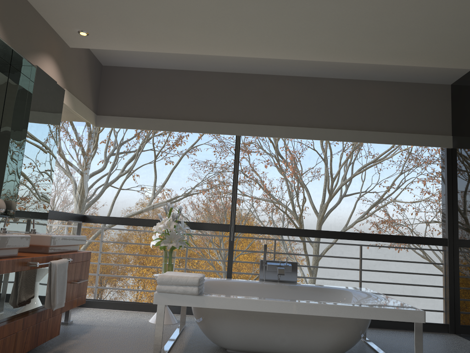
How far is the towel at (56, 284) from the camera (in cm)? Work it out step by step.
Edges: (59, 259), (54, 310)
Real size ≈ 38.9 cm
Size in pixels = sqrt((59 - 54)^2 + (310 - 259)^2) = 51 px
Focal length ≈ 410 px
Distance from the camera = focal length * real size / size in pixels = 410 * 38.9 / 51 = 312.7 cm
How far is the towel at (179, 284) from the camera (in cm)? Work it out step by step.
Edges: (155, 277), (204, 281)
Real size ≈ 37.6 cm
Size in pixels = sqrt((204 - 155)^2 + (281 - 277)^2) = 49 px
Distance from the camera = focal length * real size / size in pixels = 410 * 37.6 / 49 = 314.6 cm
